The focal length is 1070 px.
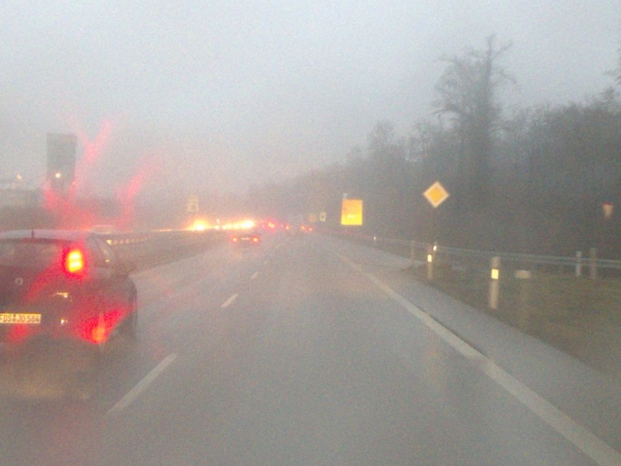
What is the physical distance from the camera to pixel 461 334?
32940mm

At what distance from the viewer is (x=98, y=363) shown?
11.0m

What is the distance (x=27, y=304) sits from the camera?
34.7ft

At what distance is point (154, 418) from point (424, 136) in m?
25.2

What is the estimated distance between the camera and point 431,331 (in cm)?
3310

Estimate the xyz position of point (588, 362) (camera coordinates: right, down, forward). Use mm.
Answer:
(3379, 1494, 12884)

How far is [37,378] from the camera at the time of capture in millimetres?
10549

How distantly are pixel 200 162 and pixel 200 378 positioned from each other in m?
57.0

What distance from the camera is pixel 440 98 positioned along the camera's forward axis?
108ft

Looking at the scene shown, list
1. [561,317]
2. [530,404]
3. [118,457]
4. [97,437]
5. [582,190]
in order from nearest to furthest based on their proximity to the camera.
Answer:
[118,457] < [97,437] < [530,404] < [561,317] < [582,190]

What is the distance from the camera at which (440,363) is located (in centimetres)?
3305

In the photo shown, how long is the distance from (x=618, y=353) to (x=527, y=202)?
64.0 ft

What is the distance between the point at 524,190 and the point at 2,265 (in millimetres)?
24122

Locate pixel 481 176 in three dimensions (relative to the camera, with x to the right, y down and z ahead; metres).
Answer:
(5.27, -1.67, 32.90)

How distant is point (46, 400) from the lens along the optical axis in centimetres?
1051

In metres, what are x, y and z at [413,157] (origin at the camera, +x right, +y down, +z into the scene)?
(3.22, -2.25, 33.10)

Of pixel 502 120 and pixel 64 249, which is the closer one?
pixel 64 249

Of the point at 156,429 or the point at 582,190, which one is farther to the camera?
the point at 582,190

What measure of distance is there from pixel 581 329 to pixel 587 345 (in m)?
3.67

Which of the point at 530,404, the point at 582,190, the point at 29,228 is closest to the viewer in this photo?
the point at 530,404

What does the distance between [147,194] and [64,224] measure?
56.9 metres

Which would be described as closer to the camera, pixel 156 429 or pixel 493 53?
pixel 156 429

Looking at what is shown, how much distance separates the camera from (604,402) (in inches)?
384
